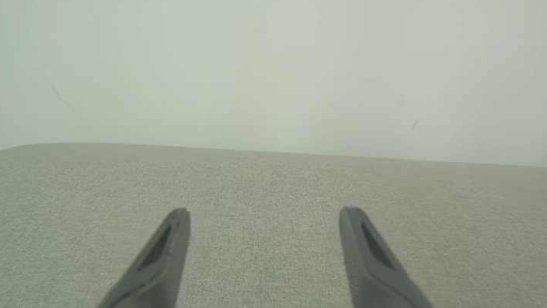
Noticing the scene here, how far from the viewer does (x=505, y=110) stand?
65.0 centimetres

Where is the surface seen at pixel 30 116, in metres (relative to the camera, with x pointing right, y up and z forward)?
(-0.409, 0.065, 0.624)

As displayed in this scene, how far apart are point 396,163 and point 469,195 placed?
0.098m

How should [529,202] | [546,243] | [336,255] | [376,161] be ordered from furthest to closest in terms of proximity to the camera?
1. [376,161]
2. [529,202]
3. [546,243]
4. [336,255]

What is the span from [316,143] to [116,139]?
0.346 meters

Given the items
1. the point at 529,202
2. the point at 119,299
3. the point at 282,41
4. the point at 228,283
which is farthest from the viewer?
the point at 282,41

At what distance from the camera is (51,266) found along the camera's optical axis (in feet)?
0.827

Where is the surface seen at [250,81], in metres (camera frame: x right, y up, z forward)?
(-0.036, 0.115, 0.619)

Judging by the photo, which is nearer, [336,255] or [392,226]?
[336,255]

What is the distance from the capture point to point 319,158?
462 mm

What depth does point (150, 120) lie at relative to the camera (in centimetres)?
63.6

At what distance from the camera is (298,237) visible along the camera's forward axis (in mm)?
297

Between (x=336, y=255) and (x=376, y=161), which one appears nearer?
(x=336, y=255)

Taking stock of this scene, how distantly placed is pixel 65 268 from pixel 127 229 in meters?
0.057

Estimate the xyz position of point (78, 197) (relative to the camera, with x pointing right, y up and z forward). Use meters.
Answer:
(-0.183, -0.041, 0.341)

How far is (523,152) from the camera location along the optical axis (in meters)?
0.677

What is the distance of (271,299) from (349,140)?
18.09 inches

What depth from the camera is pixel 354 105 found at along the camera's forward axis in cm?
63.8

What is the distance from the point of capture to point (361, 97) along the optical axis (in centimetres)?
63.4

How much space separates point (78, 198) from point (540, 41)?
2.267 feet

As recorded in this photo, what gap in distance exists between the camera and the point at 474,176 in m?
0.443

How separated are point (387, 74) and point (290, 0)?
0.190 meters

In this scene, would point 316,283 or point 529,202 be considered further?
point 529,202
